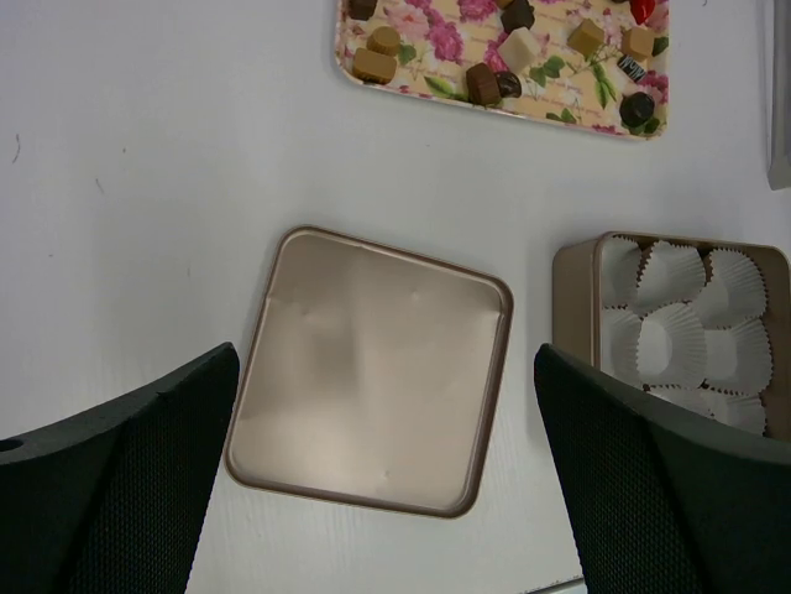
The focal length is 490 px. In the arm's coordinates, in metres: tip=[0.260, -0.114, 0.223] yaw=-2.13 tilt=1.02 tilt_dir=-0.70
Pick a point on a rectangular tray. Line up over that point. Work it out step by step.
Rectangular tray: at (449, 36)
Going straight down, the gripper lands at: (320, 361)
Error right in the image ~ 0.096 m
Error up in the image ~ 0.263 m
Image right, in the arm's axes = (cos(yaw), sin(yaw)) = (cos(-2.13), sin(-2.13)) = (-0.531, -0.848)
Image up, in the arm's axes = (-sin(yaw), cos(yaw)) = (0.848, -0.531)
Move = error right * image right + error up * image up = 0.096 * (-0.531, -0.848) + 0.263 * (0.848, -0.531) = (0.172, -0.221) m
New position = tip + move = (0.260, -0.114) + (0.172, -0.221) = (0.432, -0.335) m
Distance to move = sqrt(0.172**2 + (-0.221)**2) = 0.280 m
Lined up before moving (within 0.02 m)? 0.280 >= 0.02, so no
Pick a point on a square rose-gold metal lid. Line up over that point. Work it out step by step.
Square rose-gold metal lid: at (366, 402)
Going straight down, the gripper lands at: (320, 361)
Error right in the image ~ 0.035 m
Error up in the image ~ -0.029 m
Image right, in the arm's axes = (cos(yaw), sin(yaw)) = (cos(-2.13), sin(-2.13)) = (-0.531, -0.848)
Image up, in the arm's axes = (-sin(yaw), cos(yaw)) = (0.848, -0.531)
Move = error right * image right + error up * image up = 0.035 * (-0.531, -0.848) + (-0.029) * (0.848, -0.531) = (-0.043, -0.014) m
New position = tip + move = (0.260, -0.114) + (-0.043, -0.014) = (0.217, -0.128) m
Distance to move = sqrt((-0.043)**2 + (-0.014)**2) = 0.045 m
Lined up before moving (within 0.02 m)? 0.045 >= 0.02, so no
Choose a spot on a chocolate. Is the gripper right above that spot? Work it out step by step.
Chocolate: at (482, 81)
Going straight down, the gripper lands at: (320, 361)
Error right in the image ~ 0.116 m
Error up in the image ~ 0.215 m
Image right, in the arm's axes = (cos(yaw), sin(yaw)) = (cos(-2.13), sin(-2.13)) = (-0.531, -0.848)
Image up, in the arm's axes = (-sin(yaw), cos(yaw)) = (0.848, -0.531)
Move = error right * image right + error up * image up = 0.116 * (-0.531, -0.848) + 0.215 * (0.848, -0.531) = (0.121, -0.213) m
New position = tip + move = (0.260, -0.114) + (0.121, -0.213) = (0.381, -0.327) m
Distance to move = sqrt(0.121**2 + (-0.213)**2) = 0.245 m
Lined up (within 0.02 m)? 0.245 >= 0.02, so no
